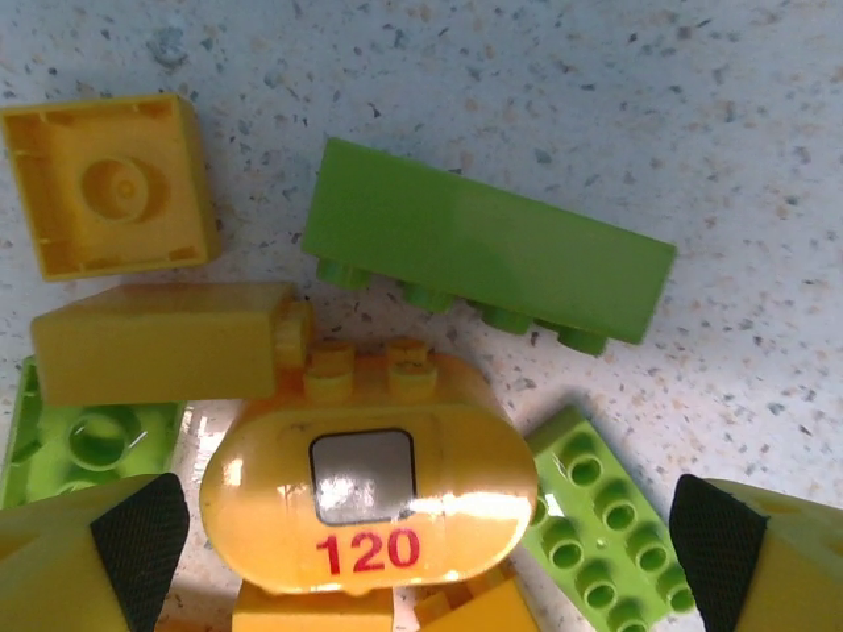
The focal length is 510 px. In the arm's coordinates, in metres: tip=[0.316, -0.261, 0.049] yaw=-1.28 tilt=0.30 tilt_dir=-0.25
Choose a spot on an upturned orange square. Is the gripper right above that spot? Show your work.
Upturned orange square: at (112, 184)
Going straight down, the gripper lands at: (428, 503)
Gap right in the image ~ -0.057 m
Gap up in the image ~ 0.058 m
Image right, in the arm's axes = (cos(yaw), sin(yaw)) = (cos(-1.28), sin(-1.28)) = (0.287, -0.958)
Image up, in the arm's axes = (-sin(yaw), cos(yaw)) = (0.958, 0.287)
Move = gap right * image right + gap up * image up = -0.057 * (0.287, -0.958) + 0.058 * (0.958, 0.287) = (0.039, 0.071) m
Target = tip + move = (0.316, -0.261) + (0.039, 0.071) = (0.355, -0.190) m
Length of the move = sqrt(0.039**2 + 0.071**2) = 0.081 m
Lined up (within 0.02 m)? 0.081 >= 0.02, so no
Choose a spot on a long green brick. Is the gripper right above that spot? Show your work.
Long green brick: at (488, 263)
Going straight down, the gripper lands at: (428, 503)
Gap right in the image ~ 0.011 m
Gap up in the image ~ 0.044 m
Image right, in the arm's axes = (cos(yaw), sin(yaw)) = (cos(-1.28), sin(-1.28)) = (0.287, -0.958)
Image up, in the arm's axes = (-sin(yaw), cos(yaw)) = (0.958, 0.287)
Move = gap right * image right + gap up * image up = 0.011 * (0.287, -0.958) + 0.044 * (0.958, 0.287) = (0.045, 0.002) m
Target = tip + move = (0.316, -0.261) + (0.045, 0.002) = (0.361, -0.259) m
Length of the move = sqrt(0.045**2 + 0.002**2) = 0.045 m
Lined up (within 0.02 m)? 0.045 >= 0.02, so no
